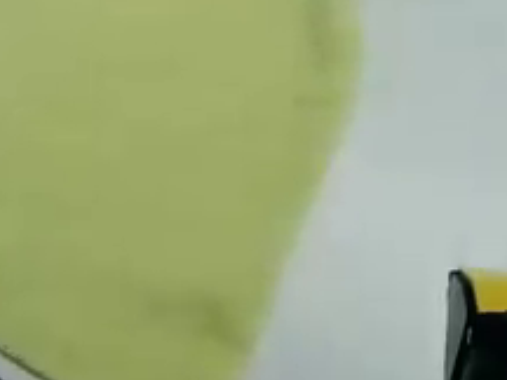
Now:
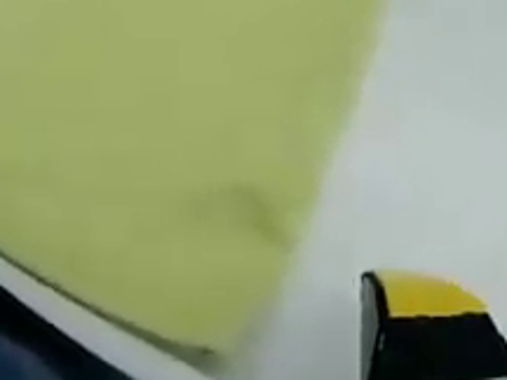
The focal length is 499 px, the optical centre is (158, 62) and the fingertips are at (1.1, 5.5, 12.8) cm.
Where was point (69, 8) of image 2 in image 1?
[46, 110]
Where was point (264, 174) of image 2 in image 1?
[224, 281]
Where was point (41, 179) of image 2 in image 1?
[14, 268]
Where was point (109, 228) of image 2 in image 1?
[78, 320]
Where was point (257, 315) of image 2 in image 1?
out of view
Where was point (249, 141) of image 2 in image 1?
[211, 252]
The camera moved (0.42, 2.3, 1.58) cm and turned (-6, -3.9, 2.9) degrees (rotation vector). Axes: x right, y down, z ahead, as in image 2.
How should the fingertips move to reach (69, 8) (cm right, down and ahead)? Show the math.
In image 1: (46, 110)
Lens distortion: small
With the camera's turn undone = (46, 110) rotated by (6, 3.9, -2.9) degrees = (83, 62)
Parallax in y = 62 - 8 = 54 px
Pixels from centre = 62 - 62 = 0 px
Depth = (focal length · move down - pixels from centre · move ahead) / parallax = (499 · 2.3 - 0 · 1.58) / 54 = (1147.7 - 0) / 54 = 1147.7 / 54 = 21.3 cm
Right of the camera = (x - centre x) · depth / focal length = (69 - 158) · 21.3 / 499 = -3.8 cm
Down from the camera = (y - centre y) · depth / focal length = (8 - 62) · 21.3 / 499 = -2.3 cm
From the fingertips = (right, down, depth) - fingertips = (-3.8, -2.3, 21.3) - (1.1, 5.5, 12.8) = (-4.9, -7.8, 8.5) cm
If I closed now, would that point be between the fingertips? no
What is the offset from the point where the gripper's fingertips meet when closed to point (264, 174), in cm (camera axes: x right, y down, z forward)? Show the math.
In image 1: (224, 281)
Lens distortion: too large to triangulate
Depth by eye ≈ 15.2 cm
Right of the camera = (x - centre x) · depth / focal length = (264 - 158) · 15.2 / 499 = 3.2 cm
Down from the camera = (y - centre y) · depth / focal length = (174 - 62) · 15.2 / 499 = 3.4 cm
From the fingertips = (right, down, depth) - fingertips = (3.2, 3.4, 15.2) - (1.1, 5.5, 12.8) = (2.1, -2.1, 2.4) cm
If I closed now, would that point be between the fingertips? no
